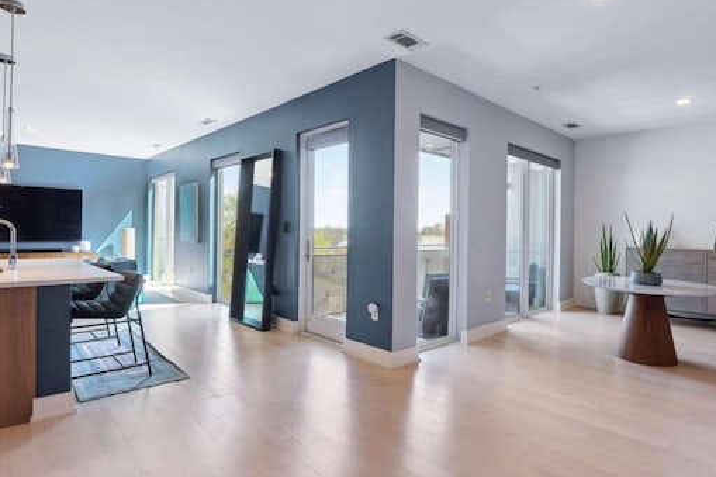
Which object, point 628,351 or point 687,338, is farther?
point 687,338

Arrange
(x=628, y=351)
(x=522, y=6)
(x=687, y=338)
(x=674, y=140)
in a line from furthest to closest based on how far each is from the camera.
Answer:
1. (x=674, y=140)
2. (x=687, y=338)
3. (x=628, y=351)
4. (x=522, y=6)

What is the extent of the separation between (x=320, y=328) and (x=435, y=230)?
5.28 feet

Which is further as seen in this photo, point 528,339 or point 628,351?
point 528,339

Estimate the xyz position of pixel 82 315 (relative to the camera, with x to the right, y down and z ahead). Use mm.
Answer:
(-2079, 583, 3179)

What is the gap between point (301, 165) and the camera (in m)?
4.43

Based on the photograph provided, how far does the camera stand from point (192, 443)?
2230mm

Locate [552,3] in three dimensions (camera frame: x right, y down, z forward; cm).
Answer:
(124, -150, 243)

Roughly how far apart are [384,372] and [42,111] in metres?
5.37

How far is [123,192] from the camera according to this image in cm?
838

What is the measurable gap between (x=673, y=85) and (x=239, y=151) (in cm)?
502

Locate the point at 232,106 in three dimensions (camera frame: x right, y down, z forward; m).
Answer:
(-1.48, -1.58, 4.81)

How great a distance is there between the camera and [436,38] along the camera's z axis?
2946mm

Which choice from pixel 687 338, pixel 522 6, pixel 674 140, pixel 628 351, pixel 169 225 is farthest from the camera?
pixel 169 225

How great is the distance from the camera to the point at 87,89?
4.35 meters

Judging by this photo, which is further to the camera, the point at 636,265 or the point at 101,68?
the point at 636,265

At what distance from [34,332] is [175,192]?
16.5 ft

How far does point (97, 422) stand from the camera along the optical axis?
248cm

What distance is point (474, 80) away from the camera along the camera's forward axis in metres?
3.79

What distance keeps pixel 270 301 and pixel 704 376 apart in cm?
416

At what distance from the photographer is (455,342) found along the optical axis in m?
4.13

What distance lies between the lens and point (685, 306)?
479 cm

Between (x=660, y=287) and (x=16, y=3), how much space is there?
533 centimetres
